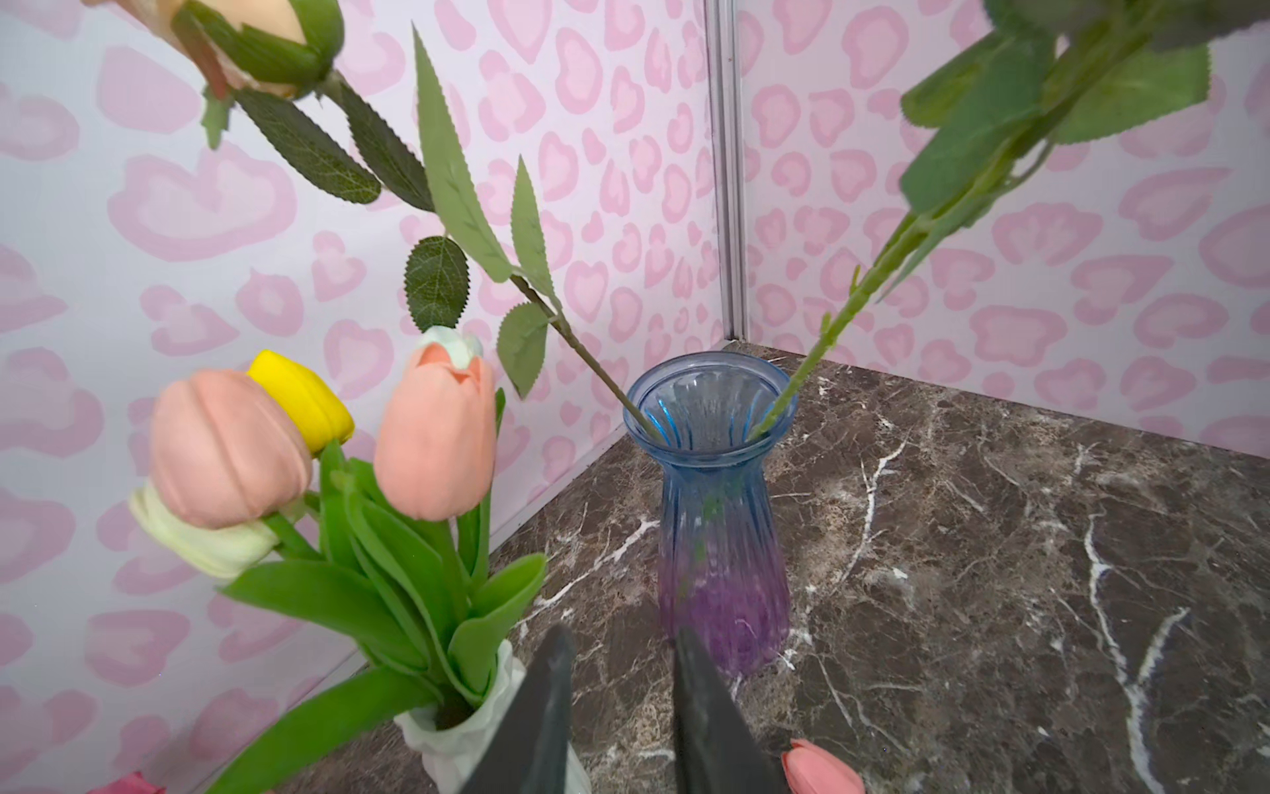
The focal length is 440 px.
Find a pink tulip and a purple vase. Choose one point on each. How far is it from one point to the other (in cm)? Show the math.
Pink tulip: at (231, 464), depth: about 12.2 cm
Purple vase: at (703, 395), depth: about 29.6 cm
Offset in the image plane: about 16.3 cm
Depth offset = 29.6 - 12.2 = 17.4 cm
Distance = sqrt(offset in the image plane^2 + depth offset^2) = sqrt(16.3^2 + 17.4^2) = 23.8 cm
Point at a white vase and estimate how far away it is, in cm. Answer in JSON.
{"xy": [452, 751], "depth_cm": 18.5}
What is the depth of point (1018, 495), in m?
0.426
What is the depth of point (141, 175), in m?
0.283
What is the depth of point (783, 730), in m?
0.316
